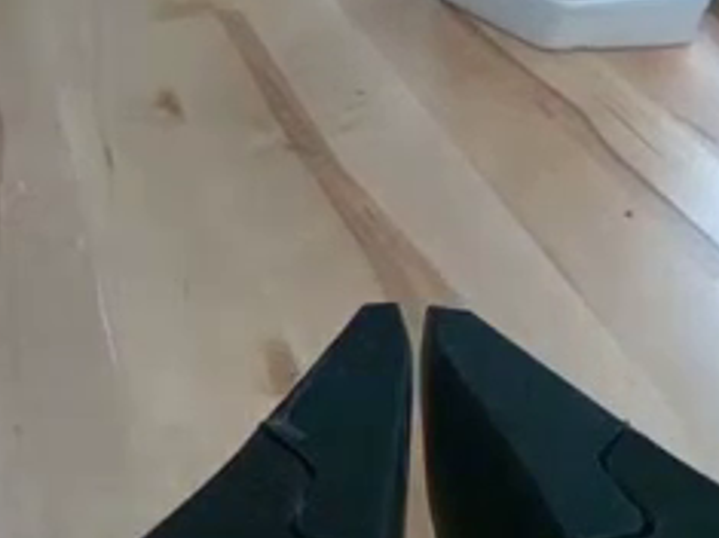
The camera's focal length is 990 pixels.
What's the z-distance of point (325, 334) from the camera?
That's 11.0 inches.
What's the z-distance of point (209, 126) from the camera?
That's 14.1 inches.
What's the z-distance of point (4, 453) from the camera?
That's 9.6 inches.
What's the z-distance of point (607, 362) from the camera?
That's 10.8 inches.
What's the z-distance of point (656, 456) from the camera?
That's 2.8 inches.
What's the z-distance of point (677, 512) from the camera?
That's 2.5 inches.
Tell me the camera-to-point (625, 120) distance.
Looks like 14.7 inches.
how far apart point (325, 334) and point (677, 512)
8.6 inches or so.
